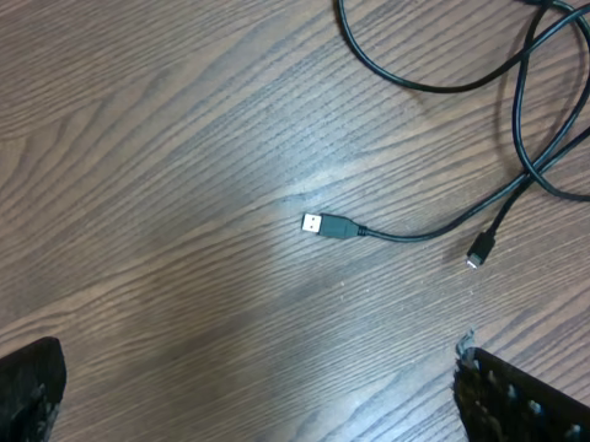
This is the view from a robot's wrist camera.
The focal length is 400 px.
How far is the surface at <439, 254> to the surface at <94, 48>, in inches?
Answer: They're about 12.0in apart.
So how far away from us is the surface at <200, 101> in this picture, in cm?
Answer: Approximately 29.6cm.
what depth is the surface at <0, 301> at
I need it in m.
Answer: That's 0.288m.
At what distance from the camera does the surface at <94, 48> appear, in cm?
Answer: 29.0cm.
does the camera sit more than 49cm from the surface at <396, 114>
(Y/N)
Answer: N
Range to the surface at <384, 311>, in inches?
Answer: Around 12.1in.
